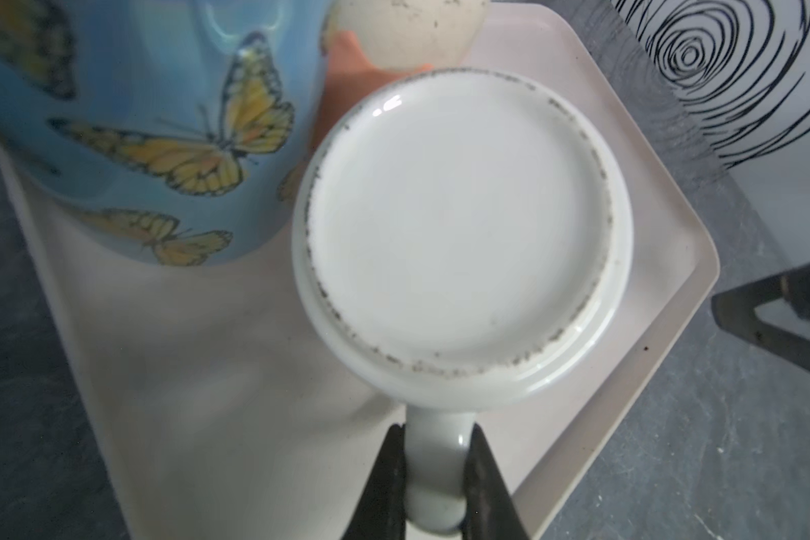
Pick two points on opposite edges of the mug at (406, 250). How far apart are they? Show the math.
Actual size ≈ 6.5 cm
Edges: (304, 175), (569, 370)
Size in pixels = √((569 - 304)² + (370 - 175)²) = 329 px
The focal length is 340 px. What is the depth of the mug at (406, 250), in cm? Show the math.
Distance from the camera = focal length · actual size / size in pixels = 340 · 6.5 / 329 = 6.7 cm
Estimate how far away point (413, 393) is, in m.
0.063
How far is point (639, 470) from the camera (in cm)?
19.0
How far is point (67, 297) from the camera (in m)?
0.106
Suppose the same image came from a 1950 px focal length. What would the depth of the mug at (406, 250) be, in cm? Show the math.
Distance from the camera = focal length · actual size / size in pixels = 1950 · 6.5 / 329 = 38.5 cm
